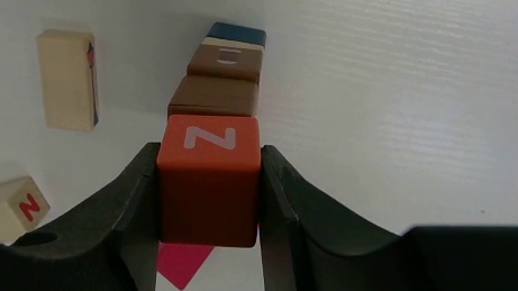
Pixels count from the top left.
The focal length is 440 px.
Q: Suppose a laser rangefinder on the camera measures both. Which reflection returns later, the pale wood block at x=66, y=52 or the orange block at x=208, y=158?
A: The pale wood block
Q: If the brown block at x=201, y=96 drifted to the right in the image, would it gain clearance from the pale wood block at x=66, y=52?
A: Yes
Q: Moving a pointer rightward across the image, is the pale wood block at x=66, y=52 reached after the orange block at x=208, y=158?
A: No
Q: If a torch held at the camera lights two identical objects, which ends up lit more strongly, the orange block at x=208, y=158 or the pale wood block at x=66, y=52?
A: The orange block
